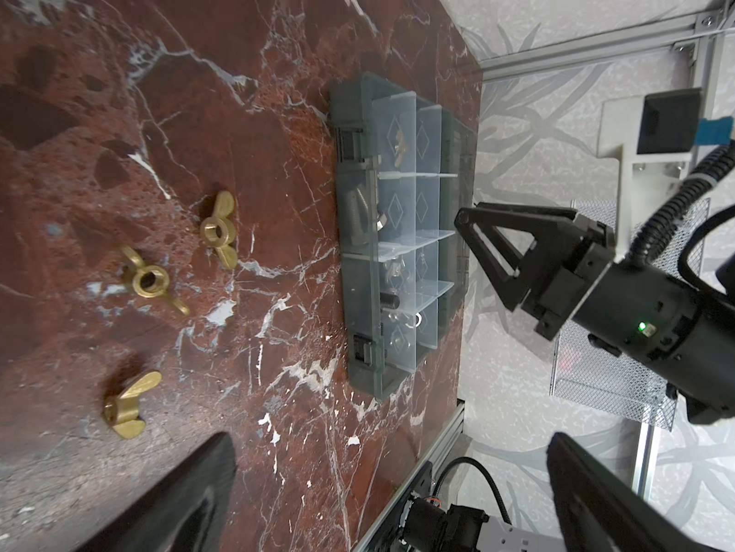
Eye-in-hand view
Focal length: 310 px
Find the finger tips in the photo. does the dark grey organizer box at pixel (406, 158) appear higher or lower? higher
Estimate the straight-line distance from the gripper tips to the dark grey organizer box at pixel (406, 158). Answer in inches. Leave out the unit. 11.0
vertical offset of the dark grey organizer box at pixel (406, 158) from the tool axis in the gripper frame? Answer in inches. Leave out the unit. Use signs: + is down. -1.8
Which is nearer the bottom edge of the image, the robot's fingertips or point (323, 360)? the robot's fingertips
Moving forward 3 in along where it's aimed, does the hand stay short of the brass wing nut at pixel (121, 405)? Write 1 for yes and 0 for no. 0
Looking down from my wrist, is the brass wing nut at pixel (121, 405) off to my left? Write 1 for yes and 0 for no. 1
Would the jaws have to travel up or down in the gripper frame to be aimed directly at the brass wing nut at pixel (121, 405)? down
